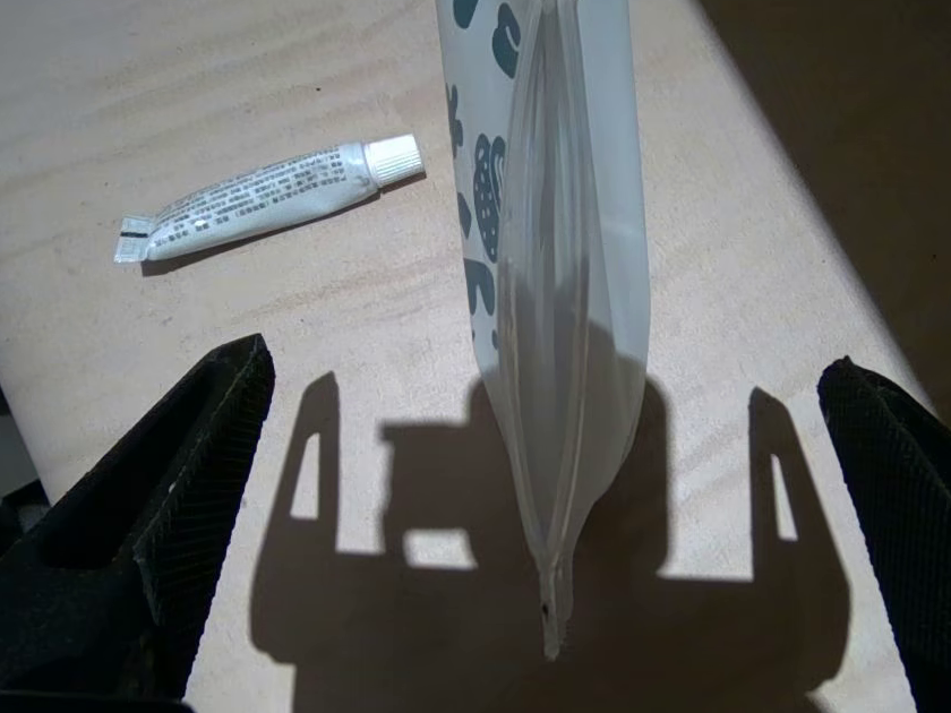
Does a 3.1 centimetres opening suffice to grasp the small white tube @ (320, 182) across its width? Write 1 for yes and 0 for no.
1

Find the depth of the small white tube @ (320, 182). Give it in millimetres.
170 millimetres

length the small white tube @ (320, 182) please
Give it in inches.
3.0 inches

